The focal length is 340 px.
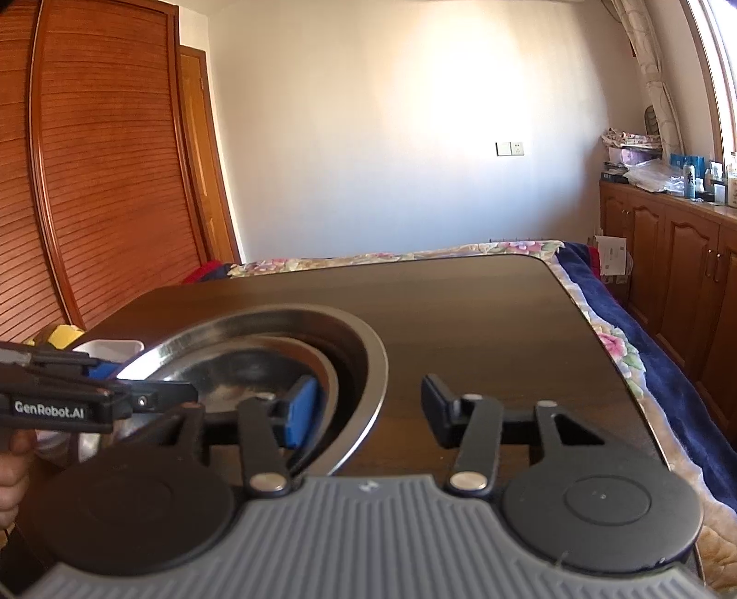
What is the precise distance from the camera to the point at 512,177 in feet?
6.18

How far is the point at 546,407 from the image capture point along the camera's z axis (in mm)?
82

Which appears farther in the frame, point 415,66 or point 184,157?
point 415,66

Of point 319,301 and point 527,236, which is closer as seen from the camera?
point 319,301

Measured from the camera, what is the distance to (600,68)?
4.621ft

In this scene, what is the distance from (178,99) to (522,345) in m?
1.60

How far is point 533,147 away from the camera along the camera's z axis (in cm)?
177.3

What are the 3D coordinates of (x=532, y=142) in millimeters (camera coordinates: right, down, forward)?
(1000, -979, 1763)

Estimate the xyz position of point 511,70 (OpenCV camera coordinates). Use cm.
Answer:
(87.2, -142.1, 160.5)

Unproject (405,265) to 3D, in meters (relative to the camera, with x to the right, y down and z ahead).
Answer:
(0.048, -0.049, 0.456)

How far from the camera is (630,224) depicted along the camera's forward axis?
1.41 m

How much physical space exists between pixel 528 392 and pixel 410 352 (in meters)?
0.10

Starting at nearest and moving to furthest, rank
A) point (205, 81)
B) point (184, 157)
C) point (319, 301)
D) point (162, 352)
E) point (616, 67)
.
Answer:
point (162, 352), point (319, 301), point (184, 157), point (616, 67), point (205, 81)

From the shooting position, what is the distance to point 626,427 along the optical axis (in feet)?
0.48

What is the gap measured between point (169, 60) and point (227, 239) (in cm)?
147.2

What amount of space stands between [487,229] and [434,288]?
6.110 ft

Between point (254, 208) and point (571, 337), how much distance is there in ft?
8.04

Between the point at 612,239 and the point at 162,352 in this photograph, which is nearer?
the point at 162,352

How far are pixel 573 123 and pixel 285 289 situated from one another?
2124 millimetres

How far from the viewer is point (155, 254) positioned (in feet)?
3.69

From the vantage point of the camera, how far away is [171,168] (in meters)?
1.18

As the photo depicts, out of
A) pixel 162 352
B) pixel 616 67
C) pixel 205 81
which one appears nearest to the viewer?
pixel 162 352

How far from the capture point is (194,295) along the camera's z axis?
501 millimetres
